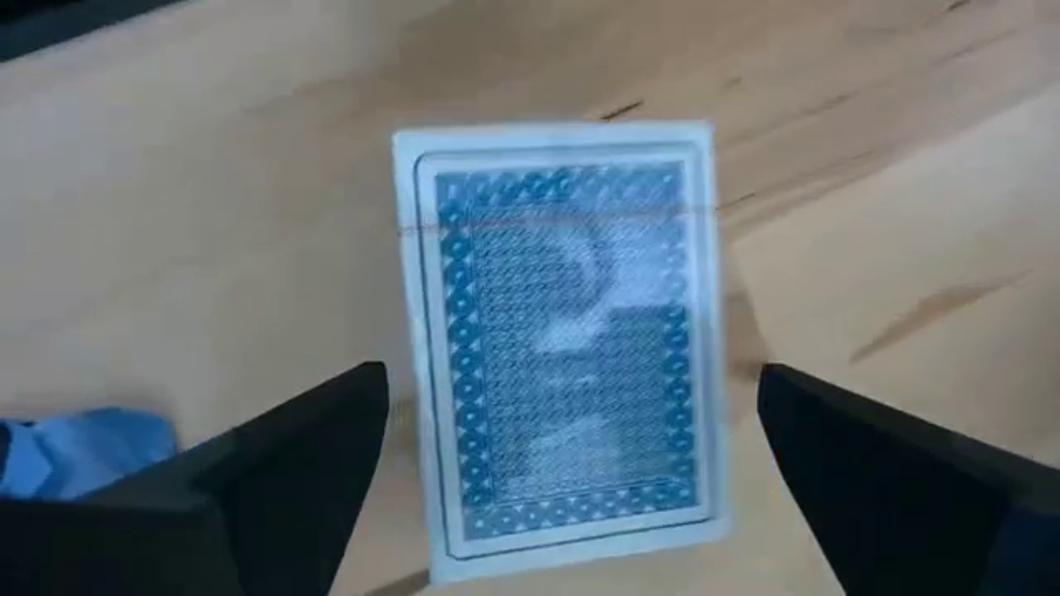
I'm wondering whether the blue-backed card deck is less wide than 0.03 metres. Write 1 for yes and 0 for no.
0
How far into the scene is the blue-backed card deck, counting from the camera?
approximately 0.103 metres
